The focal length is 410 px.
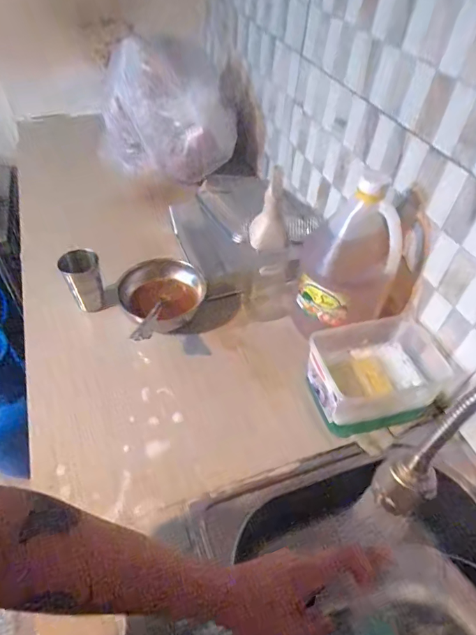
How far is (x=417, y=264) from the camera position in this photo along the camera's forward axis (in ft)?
1.98

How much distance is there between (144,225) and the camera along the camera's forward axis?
1.02 meters

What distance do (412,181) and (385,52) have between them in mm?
177

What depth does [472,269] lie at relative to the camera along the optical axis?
0.52 meters

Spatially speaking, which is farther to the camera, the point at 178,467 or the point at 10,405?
the point at 10,405

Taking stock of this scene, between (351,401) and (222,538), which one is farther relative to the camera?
(351,401)

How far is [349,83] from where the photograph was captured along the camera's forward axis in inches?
26.04

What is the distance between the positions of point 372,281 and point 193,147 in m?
0.56

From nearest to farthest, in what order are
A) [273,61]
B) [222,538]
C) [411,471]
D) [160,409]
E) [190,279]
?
[411,471], [222,538], [160,409], [190,279], [273,61]

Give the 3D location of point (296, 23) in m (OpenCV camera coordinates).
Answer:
(0.104, -0.525, 0.765)

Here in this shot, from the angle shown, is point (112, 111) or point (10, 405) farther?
point (10, 405)

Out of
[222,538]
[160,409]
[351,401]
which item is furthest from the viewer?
[160,409]

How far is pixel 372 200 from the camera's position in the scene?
53.2 cm

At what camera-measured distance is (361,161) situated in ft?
2.21

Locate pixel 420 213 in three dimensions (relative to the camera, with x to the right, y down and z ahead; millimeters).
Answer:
(255, -144, 586)

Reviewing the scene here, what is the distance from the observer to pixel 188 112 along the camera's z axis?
2.911ft

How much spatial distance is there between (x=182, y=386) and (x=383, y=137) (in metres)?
0.48

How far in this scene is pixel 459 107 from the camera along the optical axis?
1.624 feet

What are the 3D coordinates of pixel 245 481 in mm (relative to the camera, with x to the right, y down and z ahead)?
(10, 221, 540)

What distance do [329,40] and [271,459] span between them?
26.56 inches

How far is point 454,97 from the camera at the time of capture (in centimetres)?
49.9

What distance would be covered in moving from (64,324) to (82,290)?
63.7 cm

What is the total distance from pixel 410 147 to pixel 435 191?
7.5 centimetres
